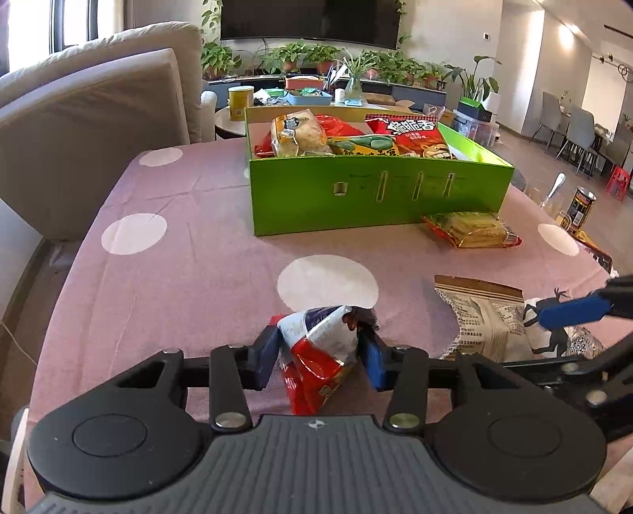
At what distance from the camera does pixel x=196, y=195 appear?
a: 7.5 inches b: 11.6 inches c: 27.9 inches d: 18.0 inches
b
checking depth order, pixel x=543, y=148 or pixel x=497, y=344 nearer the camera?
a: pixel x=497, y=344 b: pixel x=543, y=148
a
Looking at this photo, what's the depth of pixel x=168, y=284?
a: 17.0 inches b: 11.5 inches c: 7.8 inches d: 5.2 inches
c
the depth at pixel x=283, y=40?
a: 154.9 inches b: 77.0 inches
b
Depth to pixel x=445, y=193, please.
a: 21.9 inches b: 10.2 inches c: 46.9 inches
b
